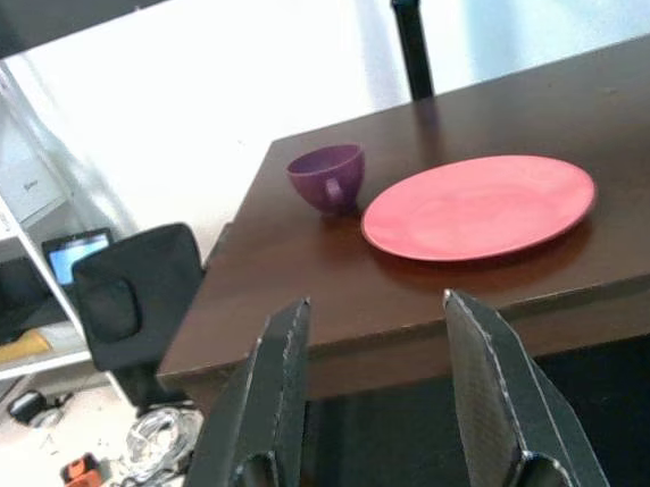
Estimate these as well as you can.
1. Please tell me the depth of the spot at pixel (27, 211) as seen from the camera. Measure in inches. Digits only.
49.4
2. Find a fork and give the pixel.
not in the image
